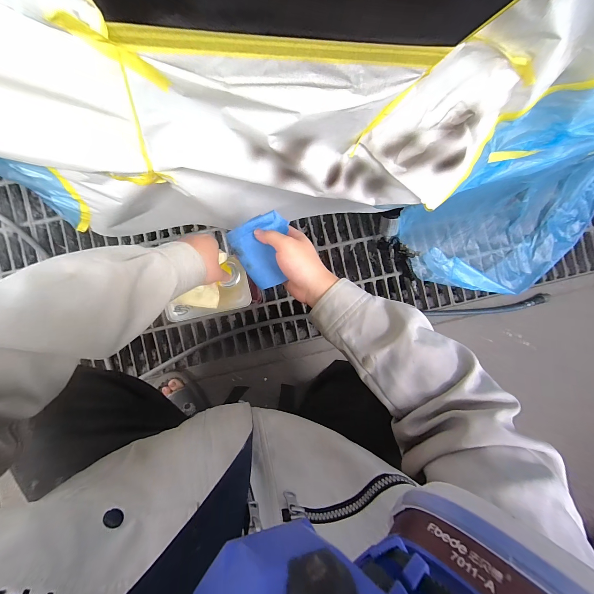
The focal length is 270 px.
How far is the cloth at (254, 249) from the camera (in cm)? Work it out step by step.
Edges: (266, 213), (265, 289)
Actual span: about 11.7 cm
Span in the image = sqrt((266 - 265)^2 + (289 - 213)^2) = 76 px
Distance from the camera = focal length * actual span / span in the image = 270 * 11.7 / 76 = 41.6 cm
